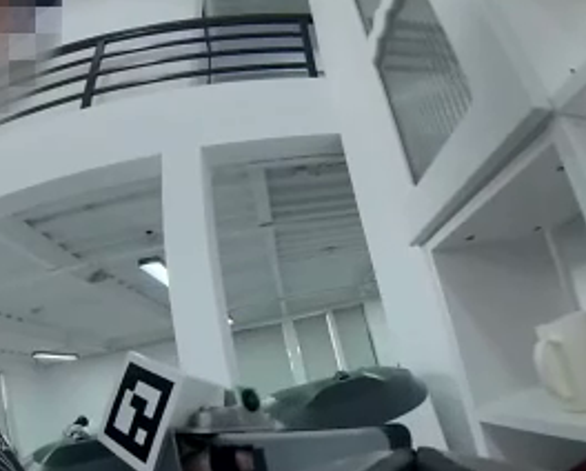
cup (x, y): (584,356)
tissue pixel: Not in frame
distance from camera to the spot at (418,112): 0.40m
